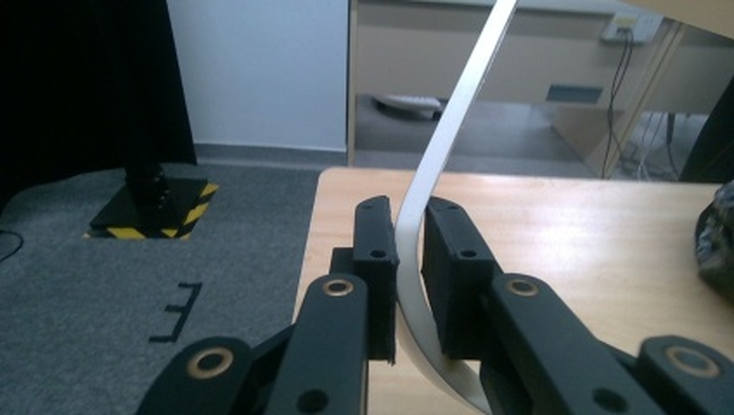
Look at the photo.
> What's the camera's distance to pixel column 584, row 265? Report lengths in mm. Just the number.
378
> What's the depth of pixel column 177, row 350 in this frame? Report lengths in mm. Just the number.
924
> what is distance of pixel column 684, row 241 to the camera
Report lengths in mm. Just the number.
420
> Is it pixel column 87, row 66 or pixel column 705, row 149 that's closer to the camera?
pixel column 87, row 66
